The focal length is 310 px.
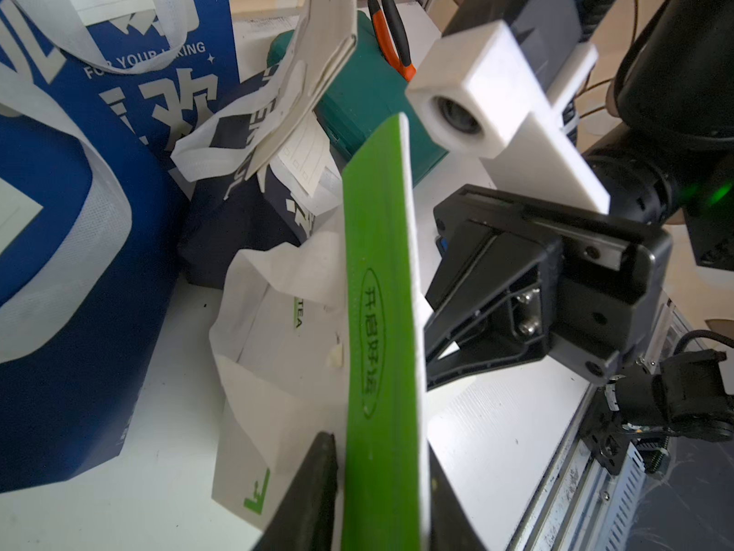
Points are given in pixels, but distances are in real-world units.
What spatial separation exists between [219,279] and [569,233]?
10.66 inches

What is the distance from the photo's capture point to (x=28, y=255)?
15.8 centimetres

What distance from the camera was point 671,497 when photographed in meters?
0.431

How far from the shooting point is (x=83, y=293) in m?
0.166

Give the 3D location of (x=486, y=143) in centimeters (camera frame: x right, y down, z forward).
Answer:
(3.9, -4.0, 10.0)

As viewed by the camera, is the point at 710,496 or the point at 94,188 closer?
the point at 94,188

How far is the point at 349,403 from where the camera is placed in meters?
0.093

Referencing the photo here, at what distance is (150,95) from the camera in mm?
260

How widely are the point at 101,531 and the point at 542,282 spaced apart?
33.1 centimetres

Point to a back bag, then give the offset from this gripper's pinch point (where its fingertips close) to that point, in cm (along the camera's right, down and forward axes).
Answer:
(224, 57), offset (-13.3, -23.8, 18.9)

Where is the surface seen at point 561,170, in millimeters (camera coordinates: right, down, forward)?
(75, -38, 117)

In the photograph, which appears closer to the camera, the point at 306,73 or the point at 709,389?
the point at 306,73

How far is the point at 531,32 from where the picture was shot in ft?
0.294

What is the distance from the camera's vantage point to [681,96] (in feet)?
0.456

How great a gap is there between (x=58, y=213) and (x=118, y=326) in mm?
69

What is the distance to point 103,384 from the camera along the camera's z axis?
192 millimetres

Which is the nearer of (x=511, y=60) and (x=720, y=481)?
(x=511, y=60)

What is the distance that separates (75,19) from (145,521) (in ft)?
1.087
